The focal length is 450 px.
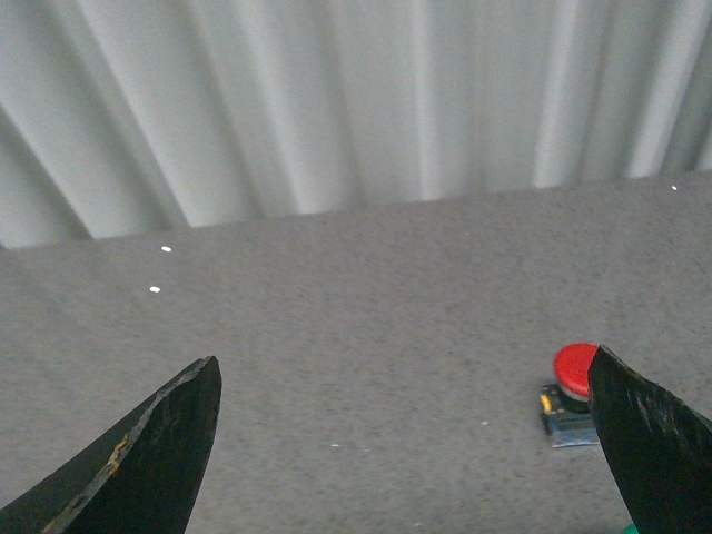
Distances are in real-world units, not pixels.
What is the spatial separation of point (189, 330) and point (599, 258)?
0.45 metres

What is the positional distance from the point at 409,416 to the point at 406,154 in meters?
0.33

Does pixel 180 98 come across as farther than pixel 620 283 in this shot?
Yes

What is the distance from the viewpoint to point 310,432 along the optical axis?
14.33 inches

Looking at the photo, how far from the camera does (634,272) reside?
0.44m

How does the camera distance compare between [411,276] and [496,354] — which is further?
[411,276]

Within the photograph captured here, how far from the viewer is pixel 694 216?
0.49 m

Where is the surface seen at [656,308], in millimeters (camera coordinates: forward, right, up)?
(402, 275, -32)

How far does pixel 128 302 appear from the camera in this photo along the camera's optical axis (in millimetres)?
544

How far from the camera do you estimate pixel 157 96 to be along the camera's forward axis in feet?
1.70

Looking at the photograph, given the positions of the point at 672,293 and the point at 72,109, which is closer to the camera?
the point at 672,293

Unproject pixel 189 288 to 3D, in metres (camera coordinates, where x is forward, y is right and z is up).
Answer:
(0.545, -0.204, -0.019)

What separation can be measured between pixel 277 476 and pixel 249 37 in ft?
1.41

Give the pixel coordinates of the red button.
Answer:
(573, 379)

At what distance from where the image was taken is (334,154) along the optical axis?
0.56 m

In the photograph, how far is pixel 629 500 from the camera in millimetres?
86

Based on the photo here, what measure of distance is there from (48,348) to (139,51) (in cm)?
34.9

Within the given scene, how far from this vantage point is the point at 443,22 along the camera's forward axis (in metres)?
0.46
